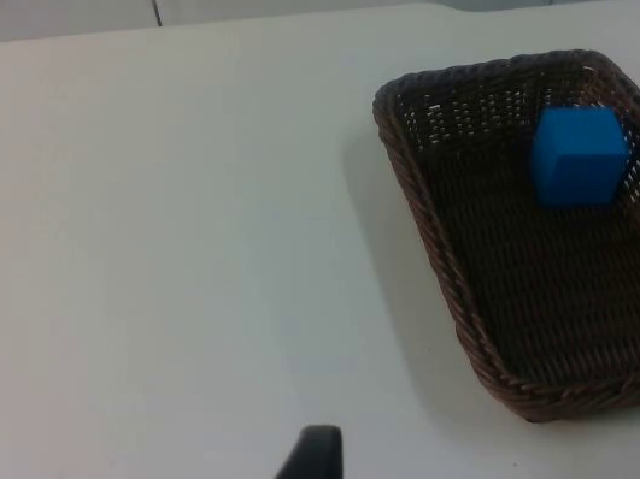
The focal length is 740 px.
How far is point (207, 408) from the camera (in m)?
0.45
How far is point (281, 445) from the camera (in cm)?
43.3
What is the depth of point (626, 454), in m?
0.43
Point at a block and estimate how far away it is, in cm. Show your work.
Position in the image: (577, 157)
Opposite edges: (580, 107), (580, 205)
Apparent span = 205 - 107 = 98 px
Actual span ≈ 6.9 cm
Depth = focal length × actual span / apparent span = 740 × 6.9 / 98 = 52.1 cm
